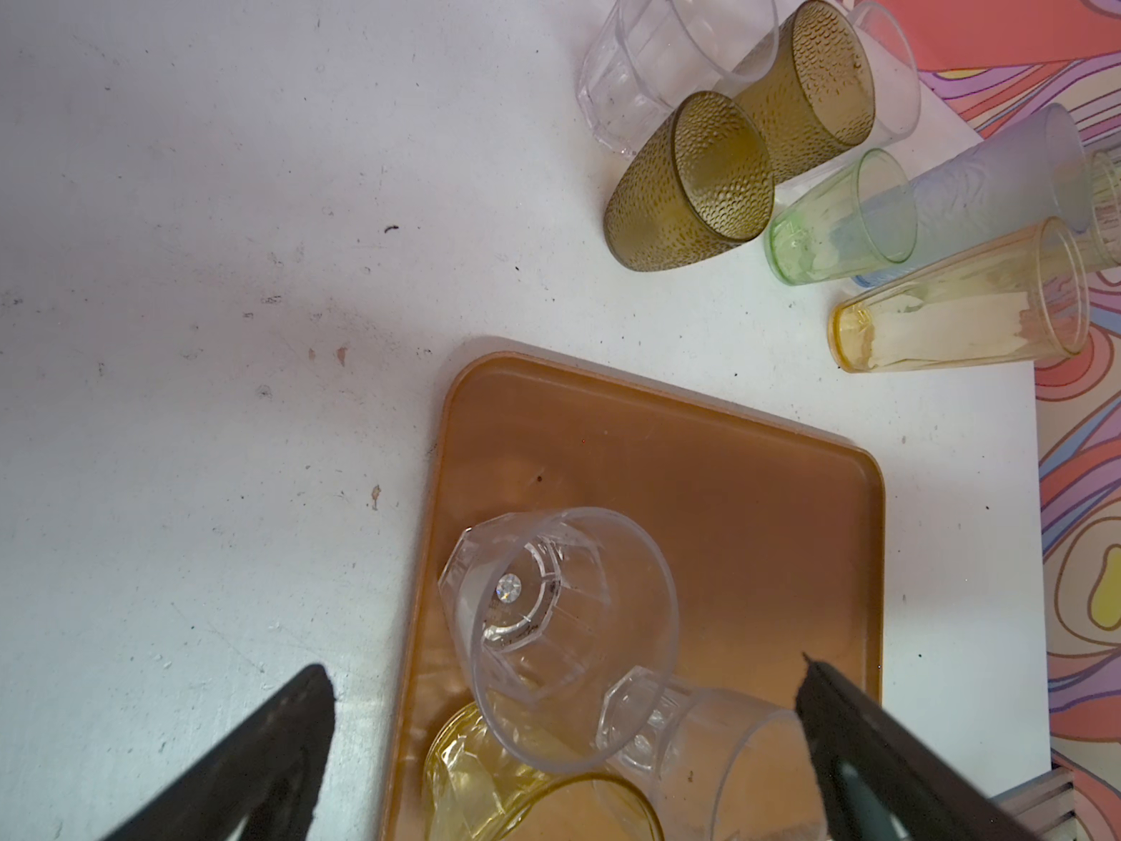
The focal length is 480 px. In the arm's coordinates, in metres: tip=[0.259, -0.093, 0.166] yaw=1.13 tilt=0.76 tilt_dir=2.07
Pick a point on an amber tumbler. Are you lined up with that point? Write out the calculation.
Amber tumbler: at (688, 204)
Going straight down, the gripper lands at: (398, 572)
Gap right in the image: about 0.114 m
Gap up in the image: about 0.166 m
Image right, in the arm's axes = (cos(yaw), sin(yaw)) = (cos(1.13), sin(1.13)) = (0.427, 0.904)
Image up, in the arm's axes = (-sin(yaw), cos(yaw)) = (-0.904, 0.427)
Move = gap right * image right + gap up * image up = 0.114 * (0.427, 0.904) + 0.166 * (-0.904, 0.427) = (-0.101, 0.174) m
Target = tip + move = (0.259, -0.093) + (-0.101, 0.174) = (0.158, 0.081) m
Length of the move = sqrt((-0.101)^2 + 0.174^2) = 0.201 m
Lined up (within 0.02 m)? 0.201 >= 0.02, so no
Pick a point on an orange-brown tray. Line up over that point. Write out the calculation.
Orange-brown tray: at (759, 502)
Going straight down, the gripper lands at: (398, 572)
Gap right in the image: about 0.249 m
Gap up in the image: about 0.027 m
Image right, in the arm's axes = (cos(yaw), sin(yaw)) = (cos(1.13), sin(1.13)) = (0.427, 0.904)
Image up, in the arm's axes = (-sin(yaw), cos(yaw)) = (-0.904, 0.427)
Move = gap right * image right + gap up * image up = 0.249 * (0.427, 0.904) + 0.027 * (-0.904, 0.427) = (0.082, 0.237) m
Target = tip + move = (0.259, -0.093) + (0.082, 0.237) = (0.341, 0.144) m
Length of the move = sqrt(0.082^2 + 0.237^2) = 0.251 m
Lined up before moving (within 0.02 m)? 0.251 >= 0.02, so no
